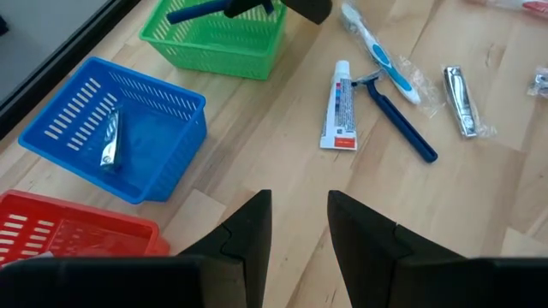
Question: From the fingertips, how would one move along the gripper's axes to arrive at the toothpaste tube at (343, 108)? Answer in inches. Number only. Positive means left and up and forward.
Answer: [-2.3, 0.2, 7.6]

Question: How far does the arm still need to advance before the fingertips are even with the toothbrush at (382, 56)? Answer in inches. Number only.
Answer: 9.7

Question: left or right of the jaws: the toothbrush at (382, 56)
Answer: right

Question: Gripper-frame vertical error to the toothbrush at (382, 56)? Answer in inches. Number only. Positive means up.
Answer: 2.2

